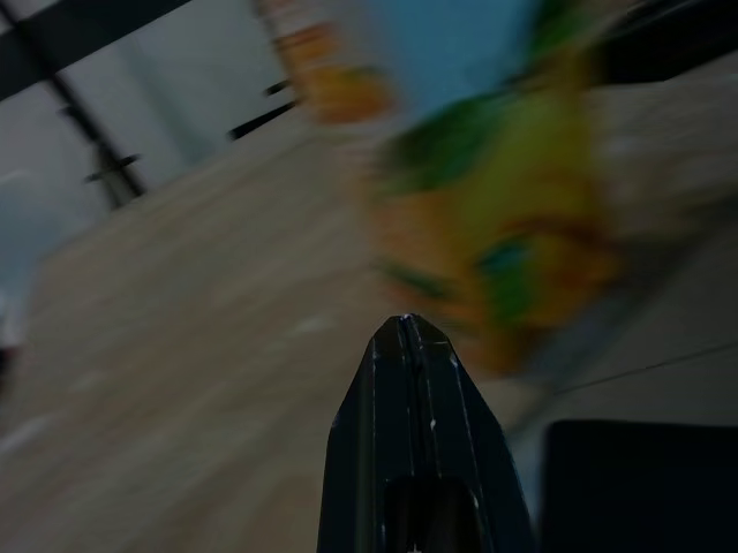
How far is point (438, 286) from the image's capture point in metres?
0.147

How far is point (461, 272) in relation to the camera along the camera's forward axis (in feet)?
0.472

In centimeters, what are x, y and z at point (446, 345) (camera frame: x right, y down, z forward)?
(1.5, 1.4, 8.8)

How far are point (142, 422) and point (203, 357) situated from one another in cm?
4.6

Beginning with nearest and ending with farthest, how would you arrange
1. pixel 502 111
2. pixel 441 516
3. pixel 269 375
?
pixel 441 516 → pixel 502 111 → pixel 269 375

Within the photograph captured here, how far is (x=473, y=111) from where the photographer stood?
12.0 centimetres

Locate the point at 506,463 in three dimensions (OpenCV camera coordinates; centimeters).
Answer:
(2.0, 2.8, 6.7)

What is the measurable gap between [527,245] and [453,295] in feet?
0.101

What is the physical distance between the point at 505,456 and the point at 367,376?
0.087 ft

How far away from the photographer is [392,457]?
0.219ft

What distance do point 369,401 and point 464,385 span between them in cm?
1.7

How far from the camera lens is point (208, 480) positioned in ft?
0.598

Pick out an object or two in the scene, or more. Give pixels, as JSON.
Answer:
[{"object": "blurred carton", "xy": [495, 218]}]

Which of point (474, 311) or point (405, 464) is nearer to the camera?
point (405, 464)

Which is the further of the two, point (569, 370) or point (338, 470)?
point (569, 370)

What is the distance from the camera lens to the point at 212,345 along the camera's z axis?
267mm

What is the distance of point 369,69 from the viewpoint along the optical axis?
0.396 ft

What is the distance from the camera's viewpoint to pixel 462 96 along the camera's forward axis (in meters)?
0.117
